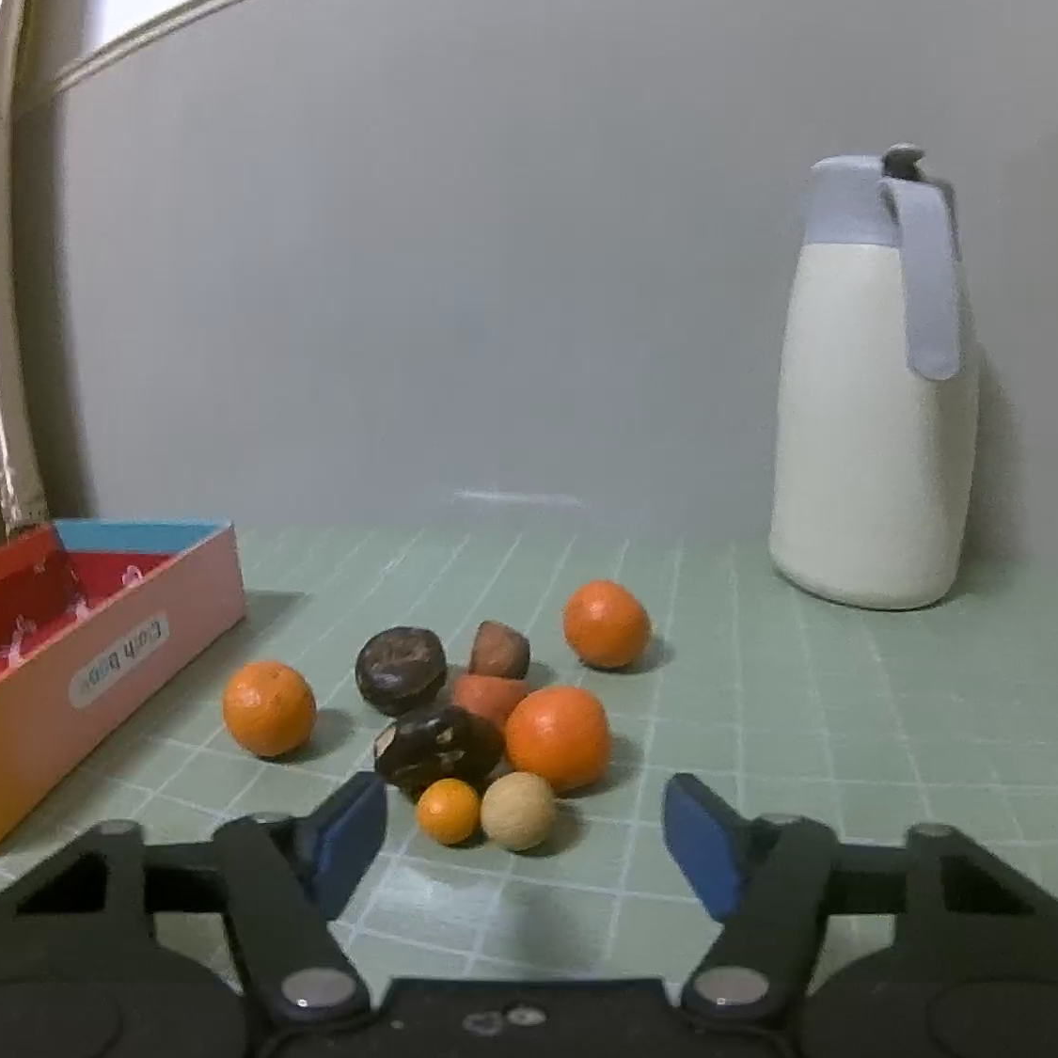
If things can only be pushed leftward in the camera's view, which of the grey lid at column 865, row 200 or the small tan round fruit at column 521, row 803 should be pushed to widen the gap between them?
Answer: The small tan round fruit
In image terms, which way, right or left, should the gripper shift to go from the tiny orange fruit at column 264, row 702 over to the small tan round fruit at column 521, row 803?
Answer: Right
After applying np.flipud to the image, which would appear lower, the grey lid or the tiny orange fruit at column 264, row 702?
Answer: The grey lid
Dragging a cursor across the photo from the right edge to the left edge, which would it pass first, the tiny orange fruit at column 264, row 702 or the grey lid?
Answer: The grey lid
